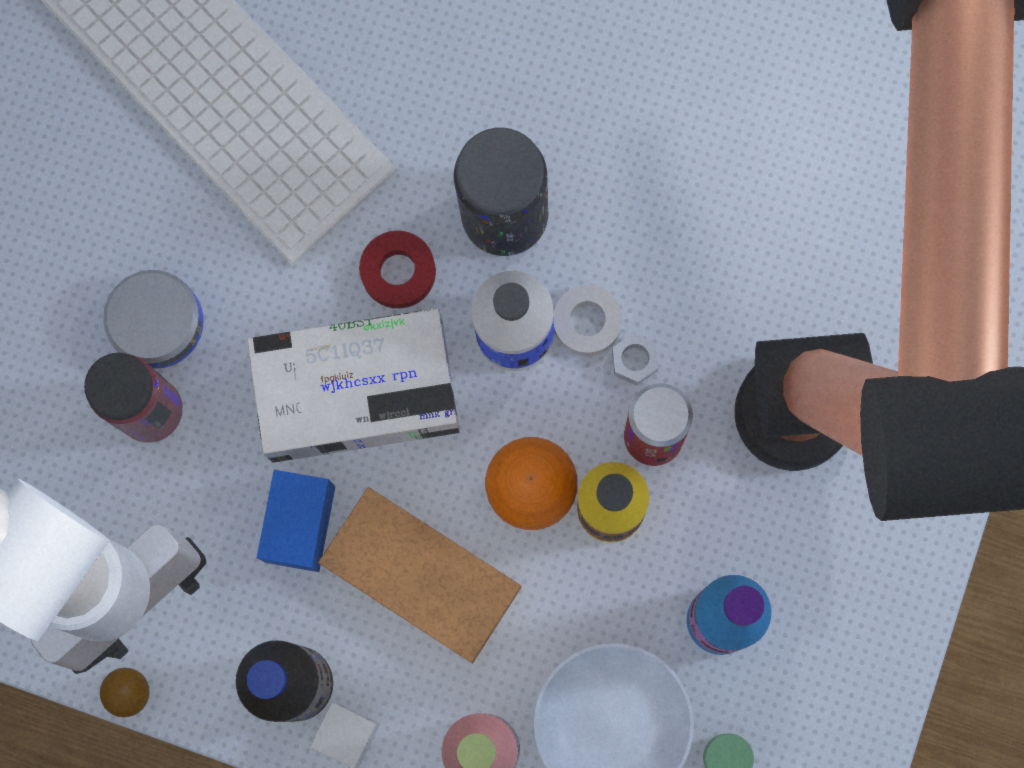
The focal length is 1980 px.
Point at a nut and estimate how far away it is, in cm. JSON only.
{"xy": [638, 344], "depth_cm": 175.9}
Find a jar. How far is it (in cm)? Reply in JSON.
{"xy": [133, 397], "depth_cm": 164.0}
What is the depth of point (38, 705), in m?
2.492
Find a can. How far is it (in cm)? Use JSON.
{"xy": [657, 424], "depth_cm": 163.0}
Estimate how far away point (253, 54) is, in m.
1.814
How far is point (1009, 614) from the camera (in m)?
2.481
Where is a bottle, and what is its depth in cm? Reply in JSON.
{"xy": [729, 615], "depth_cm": 150.6}
